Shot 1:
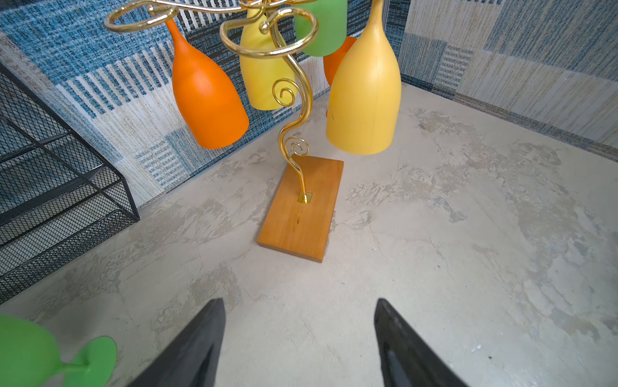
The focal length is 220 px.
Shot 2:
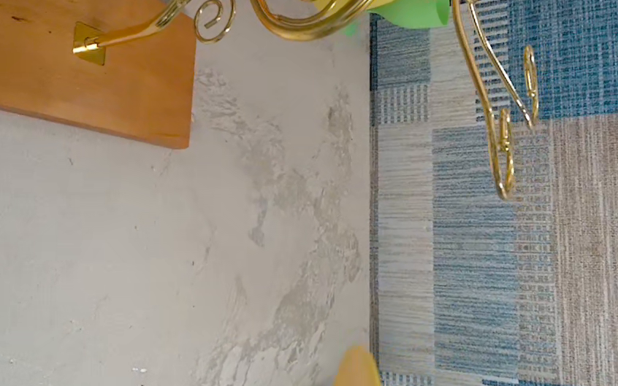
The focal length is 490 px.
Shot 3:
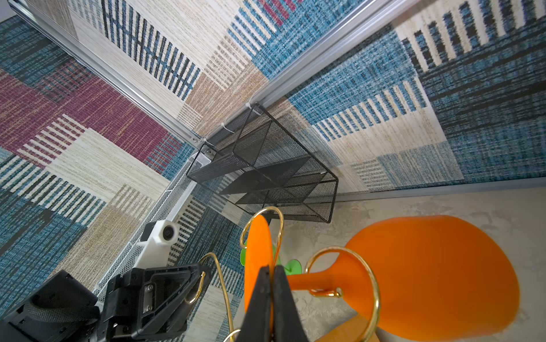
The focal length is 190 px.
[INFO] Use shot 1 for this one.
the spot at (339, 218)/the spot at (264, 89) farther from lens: spot at (339, 218)
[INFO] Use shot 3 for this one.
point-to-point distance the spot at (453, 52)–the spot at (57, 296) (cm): 57.1
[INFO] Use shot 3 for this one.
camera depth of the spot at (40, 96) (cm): 49.9
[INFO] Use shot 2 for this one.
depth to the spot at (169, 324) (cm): 49.9
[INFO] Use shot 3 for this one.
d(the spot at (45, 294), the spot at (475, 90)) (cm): 60.6
